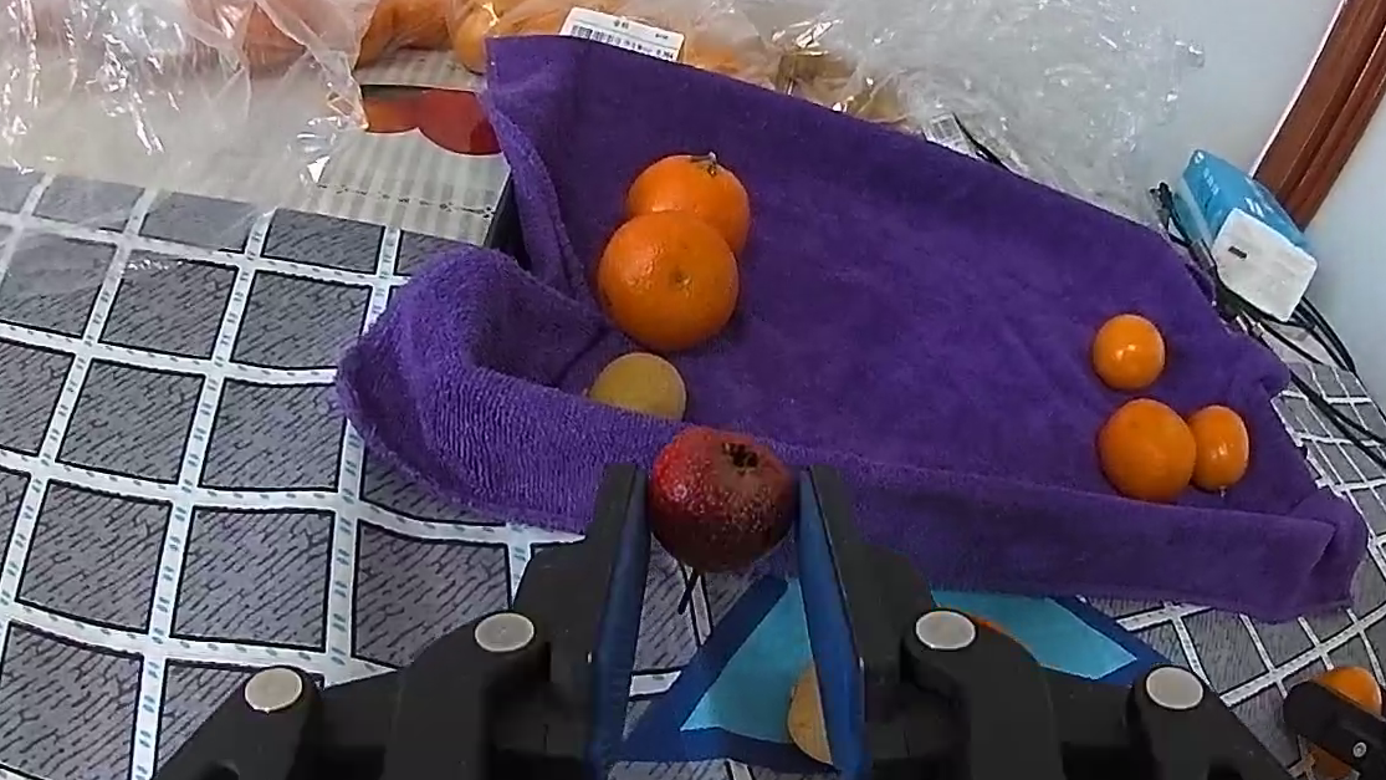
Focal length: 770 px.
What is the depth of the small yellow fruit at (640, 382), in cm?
19.0
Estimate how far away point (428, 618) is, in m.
0.147
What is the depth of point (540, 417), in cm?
15.7
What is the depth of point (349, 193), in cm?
24.4
